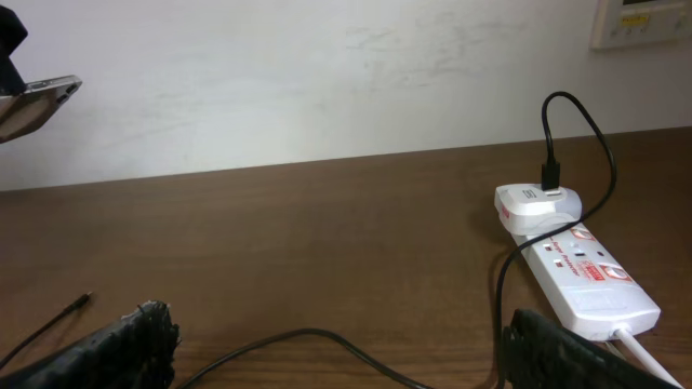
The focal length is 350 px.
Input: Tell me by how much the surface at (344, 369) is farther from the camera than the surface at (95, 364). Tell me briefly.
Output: Around 20.3 centimetres deeper.
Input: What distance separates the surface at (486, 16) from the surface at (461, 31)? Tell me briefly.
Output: About 3.8 centimetres apart.
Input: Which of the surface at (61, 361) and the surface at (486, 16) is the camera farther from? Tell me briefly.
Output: The surface at (486, 16) is further away.
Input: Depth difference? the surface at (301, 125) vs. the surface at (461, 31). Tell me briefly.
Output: By about 8.6 centimetres.
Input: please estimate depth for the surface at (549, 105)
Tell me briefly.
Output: The depth is 56.0 centimetres.
